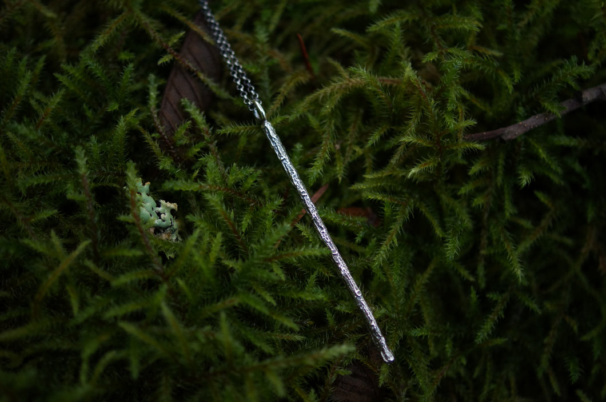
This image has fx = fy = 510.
distance camera to the brown dried leaf at (188, 84): 3.4 inches
the lichen clump z distance from camera: 3.0 inches
the brown twig at (306, 56) distance from viewpoint: 3.6 inches
